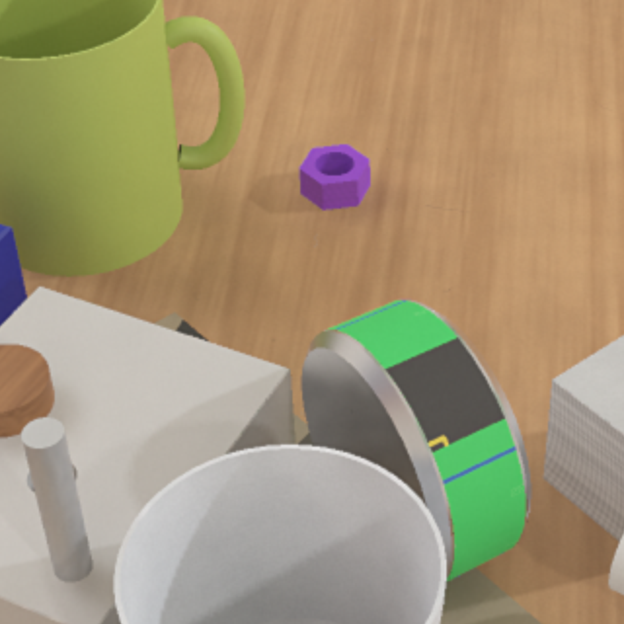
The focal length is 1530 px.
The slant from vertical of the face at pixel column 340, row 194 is 0°.
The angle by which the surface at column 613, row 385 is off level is 0°.
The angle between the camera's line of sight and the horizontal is 42°.
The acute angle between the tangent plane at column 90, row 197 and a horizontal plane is 89°.
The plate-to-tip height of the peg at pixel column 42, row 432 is 55 mm.
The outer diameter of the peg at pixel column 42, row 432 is 11 mm.
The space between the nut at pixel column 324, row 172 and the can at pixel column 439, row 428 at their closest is 133 mm.
